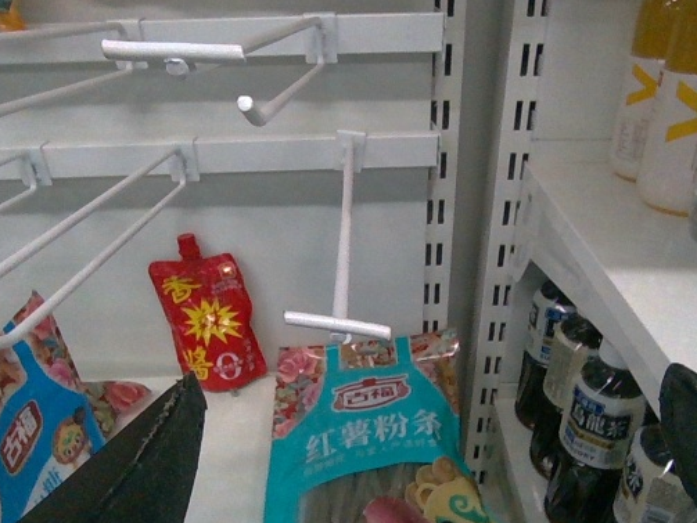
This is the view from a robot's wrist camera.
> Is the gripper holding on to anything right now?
No, its fingers are open and don't appear to be holding anything.
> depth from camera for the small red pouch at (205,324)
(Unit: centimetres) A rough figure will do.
Looking through the camera, the small red pouch at (205,324) is about 59 cm away.
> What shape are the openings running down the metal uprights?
They are narrow upright rectangles.
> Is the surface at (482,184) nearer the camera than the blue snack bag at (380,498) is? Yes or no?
No.
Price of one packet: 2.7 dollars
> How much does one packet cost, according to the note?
2.7 dollars
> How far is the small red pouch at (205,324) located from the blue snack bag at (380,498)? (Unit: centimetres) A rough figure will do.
The segment joining the small red pouch at (205,324) and the blue snack bag at (380,498) has a length of 26 cm.
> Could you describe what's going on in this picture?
This looks like a white store display with mostly empty metal hooks on the back panel. Colourful packets rest on the surface below, and bottles with dark contents and yellow-and-white containers sit on shelves to the right. Two dark gripper fingers reach in from the bottom corners.
